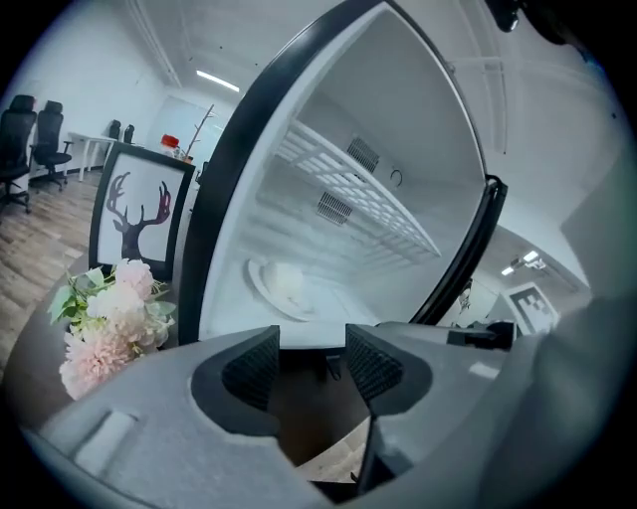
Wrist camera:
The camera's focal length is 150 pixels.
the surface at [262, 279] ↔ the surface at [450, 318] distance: 430 mm
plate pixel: [265, 289]
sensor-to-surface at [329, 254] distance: 392 mm
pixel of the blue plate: No blue plate in this image
